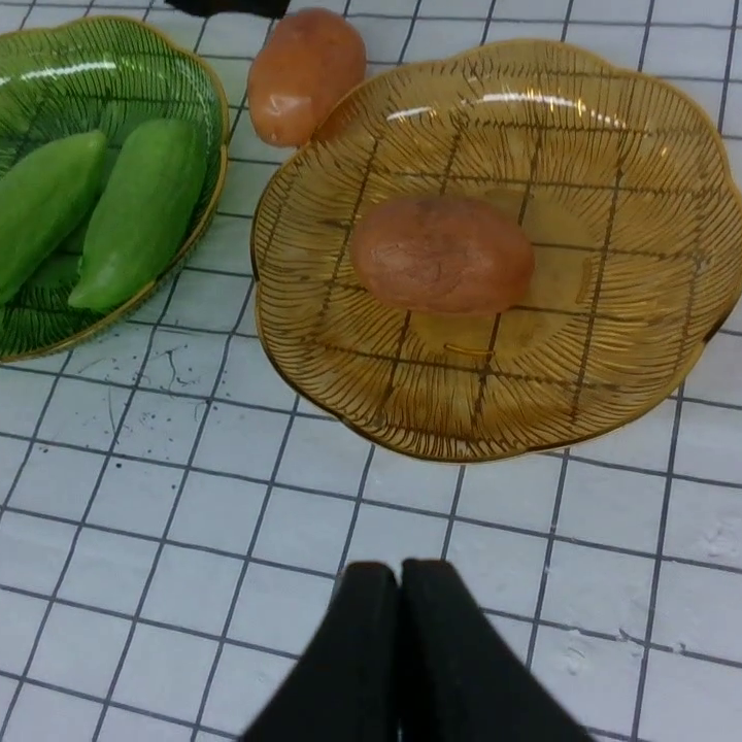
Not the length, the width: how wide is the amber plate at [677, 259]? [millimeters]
Approximately 248 millimeters
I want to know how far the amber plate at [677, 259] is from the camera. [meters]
Approximately 0.482 meters
